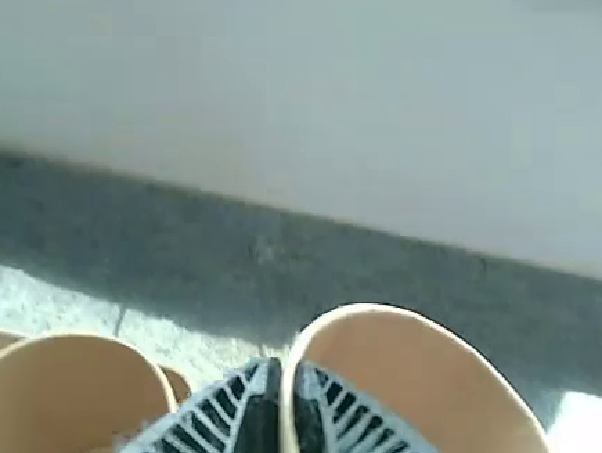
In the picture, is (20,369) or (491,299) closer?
(20,369)

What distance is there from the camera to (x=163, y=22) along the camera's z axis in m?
0.393

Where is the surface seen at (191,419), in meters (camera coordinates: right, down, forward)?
(-0.019, 0.033, 0.106)

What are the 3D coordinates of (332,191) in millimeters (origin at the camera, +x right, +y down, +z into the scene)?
(24, -26, 471)

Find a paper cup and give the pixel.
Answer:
(457, 403)

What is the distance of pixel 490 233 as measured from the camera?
46.9cm

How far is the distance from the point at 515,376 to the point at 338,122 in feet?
0.696

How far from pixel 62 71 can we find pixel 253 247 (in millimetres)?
176

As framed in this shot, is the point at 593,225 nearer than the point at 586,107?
No

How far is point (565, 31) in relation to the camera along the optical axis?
34.3 cm

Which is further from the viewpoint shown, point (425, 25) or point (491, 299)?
point (491, 299)

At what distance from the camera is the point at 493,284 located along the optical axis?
0.468m

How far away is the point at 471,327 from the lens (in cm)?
44.2

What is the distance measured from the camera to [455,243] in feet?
1.591

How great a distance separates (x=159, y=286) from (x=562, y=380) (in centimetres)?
28.8

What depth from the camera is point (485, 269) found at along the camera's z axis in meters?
0.477

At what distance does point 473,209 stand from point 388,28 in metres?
0.157

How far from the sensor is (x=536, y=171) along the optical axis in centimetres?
41.7
